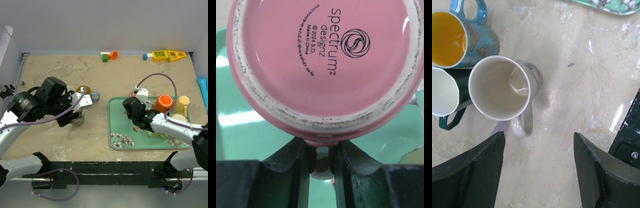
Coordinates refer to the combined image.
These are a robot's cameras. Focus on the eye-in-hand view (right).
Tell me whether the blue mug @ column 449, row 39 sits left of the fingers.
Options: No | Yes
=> Yes
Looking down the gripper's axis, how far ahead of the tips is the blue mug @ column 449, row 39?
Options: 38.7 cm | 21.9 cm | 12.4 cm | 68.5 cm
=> 21.9 cm
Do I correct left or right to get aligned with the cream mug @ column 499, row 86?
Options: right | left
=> left
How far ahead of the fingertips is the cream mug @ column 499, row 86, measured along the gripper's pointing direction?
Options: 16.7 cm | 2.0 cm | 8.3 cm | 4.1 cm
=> 16.7 cm
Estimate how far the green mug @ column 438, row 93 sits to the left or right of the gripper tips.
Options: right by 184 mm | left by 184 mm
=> left by 184 mm
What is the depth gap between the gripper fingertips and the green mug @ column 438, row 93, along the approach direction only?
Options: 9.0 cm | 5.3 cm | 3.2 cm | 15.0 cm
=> 15.0 cm
